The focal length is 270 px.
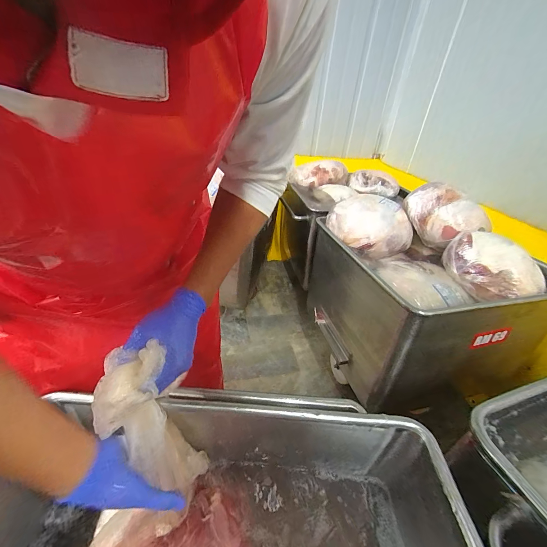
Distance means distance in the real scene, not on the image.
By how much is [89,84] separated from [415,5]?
233.0cm

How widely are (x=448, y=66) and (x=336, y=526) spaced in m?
2.15

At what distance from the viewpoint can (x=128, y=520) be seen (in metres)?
0.42

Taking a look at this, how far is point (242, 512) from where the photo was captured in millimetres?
485

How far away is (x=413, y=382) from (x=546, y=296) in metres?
0.48

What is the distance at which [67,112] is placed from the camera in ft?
0.47

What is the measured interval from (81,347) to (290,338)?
1.10 meters

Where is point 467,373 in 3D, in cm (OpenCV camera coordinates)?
(81.0, 41.9, 114.1)

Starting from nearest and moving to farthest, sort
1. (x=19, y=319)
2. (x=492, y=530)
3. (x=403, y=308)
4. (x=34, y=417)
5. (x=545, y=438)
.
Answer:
(x=34, y=417), (x=492, y=530), (x=19, y=319), (x=545, y=438), (x=403, y=308)

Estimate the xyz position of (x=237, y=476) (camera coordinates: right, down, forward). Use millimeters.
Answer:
(-71, 395, 533)

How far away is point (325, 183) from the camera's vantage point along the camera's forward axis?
1.58 meters

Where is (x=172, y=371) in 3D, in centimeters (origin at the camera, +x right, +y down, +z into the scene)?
(-13.4, 13.0, 36.1)

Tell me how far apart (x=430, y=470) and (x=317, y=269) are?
0.91 m

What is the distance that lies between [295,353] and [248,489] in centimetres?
87.1

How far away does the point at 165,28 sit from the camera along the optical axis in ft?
0.42

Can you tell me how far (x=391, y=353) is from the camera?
0.78 meters

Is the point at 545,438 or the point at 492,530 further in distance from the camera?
the point at 545,438

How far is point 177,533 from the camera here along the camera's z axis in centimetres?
43.6

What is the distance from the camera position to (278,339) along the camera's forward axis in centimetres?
144.5

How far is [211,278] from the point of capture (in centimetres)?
40.1

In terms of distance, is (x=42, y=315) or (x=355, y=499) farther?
(x=355, y=499)

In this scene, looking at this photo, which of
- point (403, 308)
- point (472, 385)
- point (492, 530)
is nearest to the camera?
point (492, 530)
